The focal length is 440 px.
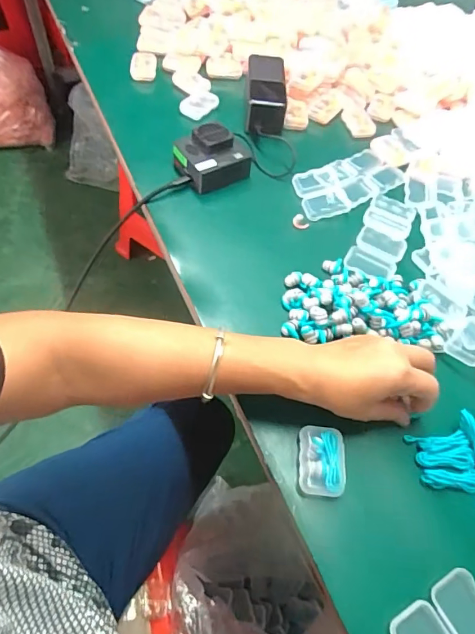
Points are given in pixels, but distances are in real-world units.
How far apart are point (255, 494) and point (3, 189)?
1.405 meters

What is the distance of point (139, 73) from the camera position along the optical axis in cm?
67.4

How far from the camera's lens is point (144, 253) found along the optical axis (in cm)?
143.6

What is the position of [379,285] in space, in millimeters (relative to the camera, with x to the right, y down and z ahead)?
(152, -33, 470)

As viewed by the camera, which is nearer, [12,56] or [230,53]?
[230,53]

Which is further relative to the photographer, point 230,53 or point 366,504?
point 230,53

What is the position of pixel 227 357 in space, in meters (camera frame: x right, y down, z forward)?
(-0.008, 0.032, 0.346)

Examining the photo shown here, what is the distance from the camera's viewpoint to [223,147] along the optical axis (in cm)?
54.0

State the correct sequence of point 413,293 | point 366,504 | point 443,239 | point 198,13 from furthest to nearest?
point 198,13
point 443,239
point 413,293
point 366,504

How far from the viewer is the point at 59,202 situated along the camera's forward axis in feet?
5.283

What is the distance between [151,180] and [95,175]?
118.7 cm

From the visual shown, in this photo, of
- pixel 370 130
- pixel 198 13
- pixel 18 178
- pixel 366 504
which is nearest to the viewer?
pixel 366 504

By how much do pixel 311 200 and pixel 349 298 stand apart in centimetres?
16.8

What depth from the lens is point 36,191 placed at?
1.636 meters

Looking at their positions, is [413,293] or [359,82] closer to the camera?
[413,293]

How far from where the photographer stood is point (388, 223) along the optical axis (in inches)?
21.17

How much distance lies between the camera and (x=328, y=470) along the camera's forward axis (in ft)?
1.182

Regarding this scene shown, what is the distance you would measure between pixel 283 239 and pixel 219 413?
284 millimetres

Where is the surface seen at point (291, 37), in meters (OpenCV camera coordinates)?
(0.091, -0.472, 0.742)

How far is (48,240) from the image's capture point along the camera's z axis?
1550mm

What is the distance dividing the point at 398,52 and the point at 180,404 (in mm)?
661

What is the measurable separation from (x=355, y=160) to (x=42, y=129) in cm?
155.9

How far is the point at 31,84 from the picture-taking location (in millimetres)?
1790
